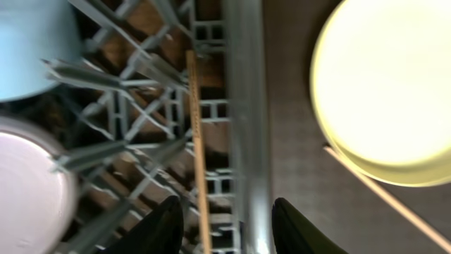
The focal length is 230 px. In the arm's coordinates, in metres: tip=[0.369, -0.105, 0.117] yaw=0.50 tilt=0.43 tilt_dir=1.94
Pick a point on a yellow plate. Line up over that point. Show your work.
Yellow plate: pixel (381, 63)
Where the gripper would land: (218, 160)
Offset right in the picture ≈ 0.150 m
Offset up in the picture ≈ 0.091 m
Picture right, in the arm's axes = (cos(yaw), sin(yaw)) = (cos(0.50), sin(0.50)) = (0.878, 0.479)
Picture up, in the arm's axes = (-sin(yaw), cos(yaw)) = (-0.479, 0.878)
Move = offset right * picture right + offset up * picture up = 0.150 * (0.878, 0.479) + 0.091 * (-0.479, 0.878) = (0.088, 0.152) m
Goal = tip + move = (0.369, -0.105) + (0.088, 0.152) = (0.457, 0.047) m
Distance to move = sqrt(0.088^2 + 0.152^2) = 0.176 m
Lined up before moving (within 0.02 m)? 0.176 >= 0.02, so no
